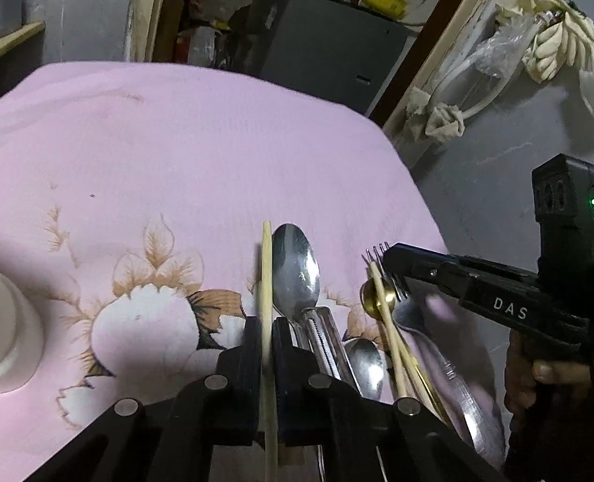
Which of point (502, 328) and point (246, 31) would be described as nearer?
point (502, 328)

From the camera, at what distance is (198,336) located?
0.125 meters

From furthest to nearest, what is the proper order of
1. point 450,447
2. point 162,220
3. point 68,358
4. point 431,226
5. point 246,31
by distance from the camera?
1. point 246,31
2. point 431,226
3. point 162,220
4. point 68,358
5. point 450,447

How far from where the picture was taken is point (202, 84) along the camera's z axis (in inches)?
9.83

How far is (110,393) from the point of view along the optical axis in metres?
0.094

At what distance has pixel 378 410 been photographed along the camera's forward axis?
0.068 meters

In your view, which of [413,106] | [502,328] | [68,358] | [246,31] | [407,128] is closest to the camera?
[68,358]

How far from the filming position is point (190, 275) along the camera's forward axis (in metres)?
0.142

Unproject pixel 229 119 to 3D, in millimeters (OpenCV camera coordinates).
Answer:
(-57, -108, 235)

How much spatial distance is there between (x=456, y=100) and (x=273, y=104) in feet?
2.084

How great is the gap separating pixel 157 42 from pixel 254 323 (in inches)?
58.47

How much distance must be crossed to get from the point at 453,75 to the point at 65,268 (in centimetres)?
71.7

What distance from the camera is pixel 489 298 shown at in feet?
0.423

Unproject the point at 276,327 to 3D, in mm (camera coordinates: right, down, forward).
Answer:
(-8, 36, 117)

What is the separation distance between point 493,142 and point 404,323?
2.234 ft

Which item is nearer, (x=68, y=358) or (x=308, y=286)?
(x=68, y=358)

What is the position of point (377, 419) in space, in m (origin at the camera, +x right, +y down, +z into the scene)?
(0.023, 0.047, 0.065)

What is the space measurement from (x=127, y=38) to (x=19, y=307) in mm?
607

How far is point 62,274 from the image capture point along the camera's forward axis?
11.1cm

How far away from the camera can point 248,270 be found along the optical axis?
0.526ft

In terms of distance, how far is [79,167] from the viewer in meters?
0.145

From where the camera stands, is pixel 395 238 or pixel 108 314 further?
pixel 395 238

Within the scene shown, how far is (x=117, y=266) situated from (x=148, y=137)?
10.7cm
